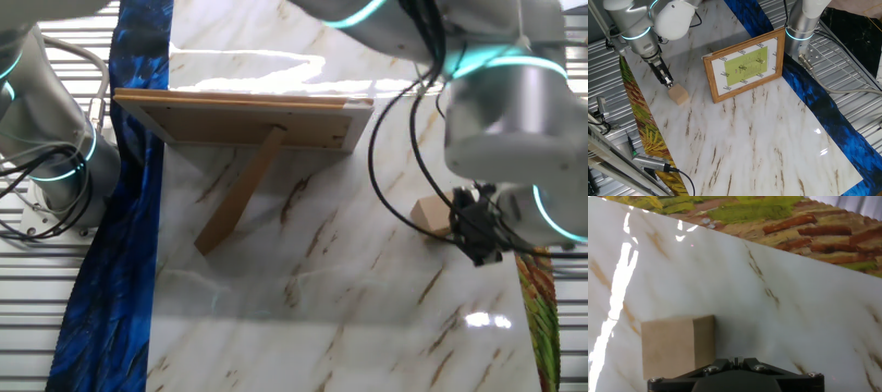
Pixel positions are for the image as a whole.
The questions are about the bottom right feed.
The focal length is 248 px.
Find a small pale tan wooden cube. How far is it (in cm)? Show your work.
Position in the image: (677, 346)
Edges: (642, 350), (715, 344)
Apparent size = √((715 − 642)² + (350 − 344)²) = 73 px
Actual size ≈ 8.0 cm
Depth = focal length × actual size ÷ apparent size = 248 × 8.0 ÷ 73 = 27.2 cm
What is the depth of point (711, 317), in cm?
29.7
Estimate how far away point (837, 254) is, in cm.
27.1
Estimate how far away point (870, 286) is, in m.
0.264
